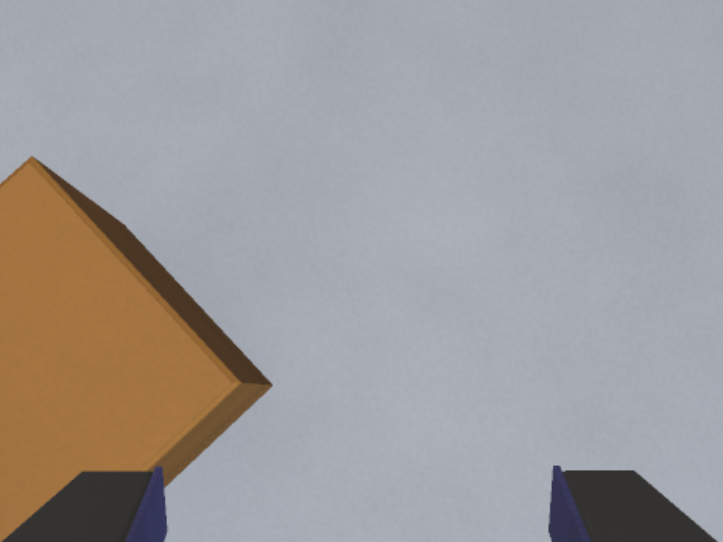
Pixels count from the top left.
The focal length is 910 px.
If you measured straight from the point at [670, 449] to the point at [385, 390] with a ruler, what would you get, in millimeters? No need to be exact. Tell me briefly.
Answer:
Looks like 47 millimeters.
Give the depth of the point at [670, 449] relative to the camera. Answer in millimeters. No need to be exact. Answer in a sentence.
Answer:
I'd say 149 millimeters.
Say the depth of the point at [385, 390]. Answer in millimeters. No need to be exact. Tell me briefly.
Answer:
Looks like 150 millimeters.
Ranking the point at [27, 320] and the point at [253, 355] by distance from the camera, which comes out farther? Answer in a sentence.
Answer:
The point at [253, 355] is further away.
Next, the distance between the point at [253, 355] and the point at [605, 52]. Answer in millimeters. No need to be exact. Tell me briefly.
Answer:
Close to 80 millimeters.
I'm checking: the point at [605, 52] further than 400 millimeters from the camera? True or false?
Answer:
False
